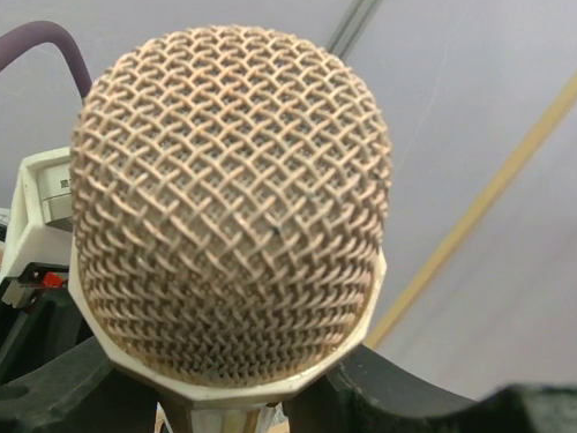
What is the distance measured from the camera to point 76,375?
7.9cm

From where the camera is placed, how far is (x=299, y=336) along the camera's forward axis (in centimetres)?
7.4

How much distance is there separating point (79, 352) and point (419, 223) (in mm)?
724

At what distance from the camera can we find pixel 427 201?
774mm

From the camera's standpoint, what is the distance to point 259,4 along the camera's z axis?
0.76 metres

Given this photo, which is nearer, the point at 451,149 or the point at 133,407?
the point at 133,407

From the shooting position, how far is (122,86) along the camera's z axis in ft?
0.23

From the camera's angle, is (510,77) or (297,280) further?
(510,77)

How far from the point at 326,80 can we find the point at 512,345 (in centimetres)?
68.4

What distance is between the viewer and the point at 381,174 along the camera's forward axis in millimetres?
72

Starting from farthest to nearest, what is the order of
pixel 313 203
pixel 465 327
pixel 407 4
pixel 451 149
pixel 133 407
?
1. pixel 407 4
2. pixel 451 149
3. pixel 465 327
4. pixel 133 407
5. pixel 313 203

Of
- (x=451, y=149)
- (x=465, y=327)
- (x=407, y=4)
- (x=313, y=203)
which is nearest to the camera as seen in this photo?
(x=313, y=203)

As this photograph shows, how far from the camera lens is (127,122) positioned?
66mm

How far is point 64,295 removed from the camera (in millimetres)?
183

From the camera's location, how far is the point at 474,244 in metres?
0.72

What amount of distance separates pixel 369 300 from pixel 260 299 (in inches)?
0.95

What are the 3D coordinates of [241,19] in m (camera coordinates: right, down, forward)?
(-0.072, -0.296, 0.760)

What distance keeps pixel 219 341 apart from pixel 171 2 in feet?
2.28

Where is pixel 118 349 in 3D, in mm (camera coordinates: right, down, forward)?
(-27, 21, 77)

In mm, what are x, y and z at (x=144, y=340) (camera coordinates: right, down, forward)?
(-21, 18, 71)

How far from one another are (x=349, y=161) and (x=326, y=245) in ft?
0.04

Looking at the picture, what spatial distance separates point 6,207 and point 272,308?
28.62 inches

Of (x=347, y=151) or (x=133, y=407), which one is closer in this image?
(x=347, y=151)
